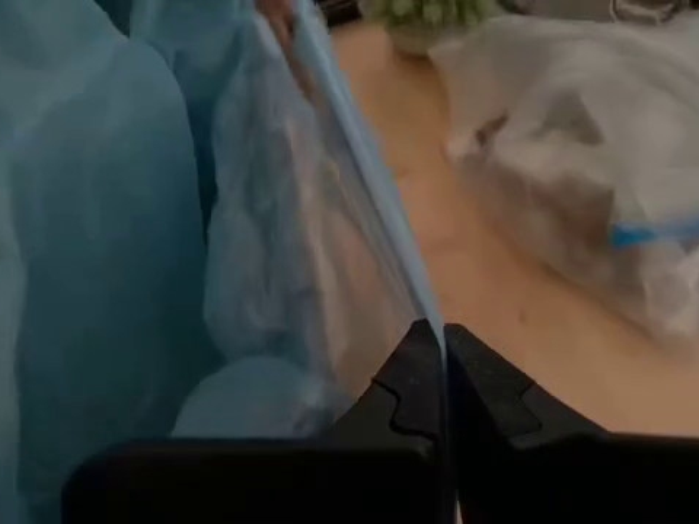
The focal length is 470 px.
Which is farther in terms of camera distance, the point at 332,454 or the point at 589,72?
the point at 589,72

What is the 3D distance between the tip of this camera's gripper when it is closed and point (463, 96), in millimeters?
412

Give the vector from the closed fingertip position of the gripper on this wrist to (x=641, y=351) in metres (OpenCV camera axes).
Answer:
(0.248, 0.064, 0.295)

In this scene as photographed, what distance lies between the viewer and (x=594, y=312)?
426 millimetres

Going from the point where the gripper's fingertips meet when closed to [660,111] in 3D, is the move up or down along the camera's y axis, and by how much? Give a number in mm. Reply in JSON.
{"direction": "up", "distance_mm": 145}

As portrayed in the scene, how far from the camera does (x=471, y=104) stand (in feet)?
1.50

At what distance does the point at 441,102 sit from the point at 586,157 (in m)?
0.20

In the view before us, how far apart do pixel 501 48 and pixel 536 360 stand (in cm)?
28.5

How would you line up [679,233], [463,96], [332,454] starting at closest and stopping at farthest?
[332,454] < [679,233] < [463,96]

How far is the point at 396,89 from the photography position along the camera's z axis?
53.5 centimetres

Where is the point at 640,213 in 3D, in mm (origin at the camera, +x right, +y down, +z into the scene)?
(224, -38, 336)

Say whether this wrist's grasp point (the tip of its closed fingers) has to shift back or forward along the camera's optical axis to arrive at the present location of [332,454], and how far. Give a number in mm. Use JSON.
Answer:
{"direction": "back", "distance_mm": 73}

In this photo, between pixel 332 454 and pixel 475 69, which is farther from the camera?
pixel 475 69

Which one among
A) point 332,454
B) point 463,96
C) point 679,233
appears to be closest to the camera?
point 332,454

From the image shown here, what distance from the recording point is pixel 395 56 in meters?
0.56

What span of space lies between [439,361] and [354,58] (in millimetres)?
553

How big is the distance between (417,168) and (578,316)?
22.1 cm

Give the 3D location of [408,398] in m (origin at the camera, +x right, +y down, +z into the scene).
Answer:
(0.009, 0.020, 0.067)

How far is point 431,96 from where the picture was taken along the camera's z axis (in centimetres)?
52.5

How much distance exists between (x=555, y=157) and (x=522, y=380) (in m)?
0.36

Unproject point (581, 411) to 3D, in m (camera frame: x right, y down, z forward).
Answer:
(0.199, 0.128, 0.379)

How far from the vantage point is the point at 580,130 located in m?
0.37

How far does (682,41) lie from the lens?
366 millimetres

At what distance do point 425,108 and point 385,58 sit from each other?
0.10 meters

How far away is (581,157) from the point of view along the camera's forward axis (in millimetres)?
371

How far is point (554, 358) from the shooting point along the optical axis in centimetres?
40.8
